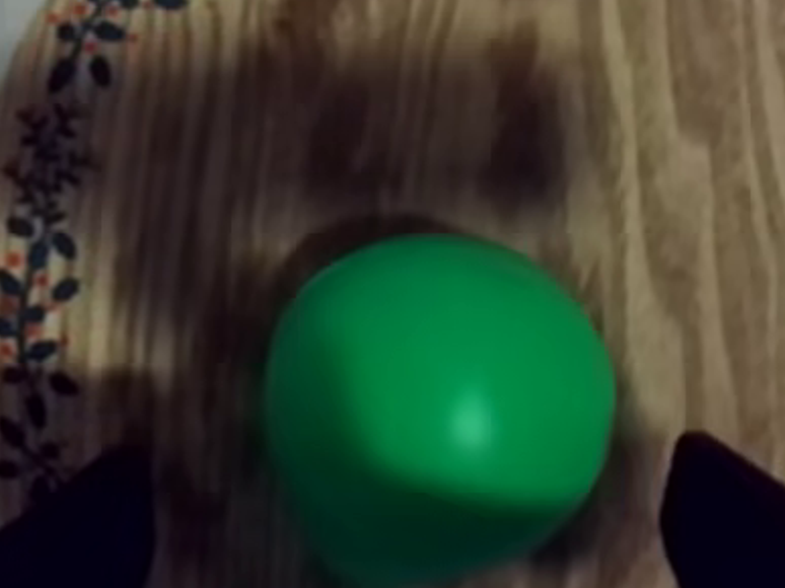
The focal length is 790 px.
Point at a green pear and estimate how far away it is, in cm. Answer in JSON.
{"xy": [439, 408], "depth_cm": 13.5}
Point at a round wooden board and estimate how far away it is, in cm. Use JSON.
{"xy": [769, 169], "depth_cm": 18.7}
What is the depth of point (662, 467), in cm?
18.9
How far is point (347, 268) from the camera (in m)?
0.154
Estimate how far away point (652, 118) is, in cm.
18.7
